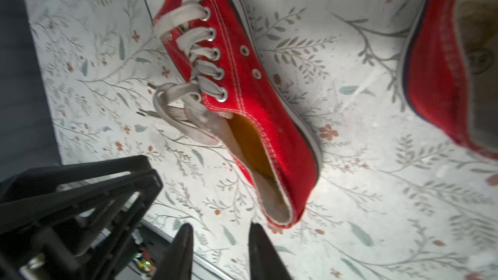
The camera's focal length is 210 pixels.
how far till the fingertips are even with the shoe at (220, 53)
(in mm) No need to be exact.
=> 94 millimeters.
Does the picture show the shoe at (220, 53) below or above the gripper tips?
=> Above.
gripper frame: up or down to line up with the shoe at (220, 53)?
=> Up.
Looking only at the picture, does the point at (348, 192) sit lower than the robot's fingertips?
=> No.
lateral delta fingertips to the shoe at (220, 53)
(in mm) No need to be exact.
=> 3 millimeters to the left.
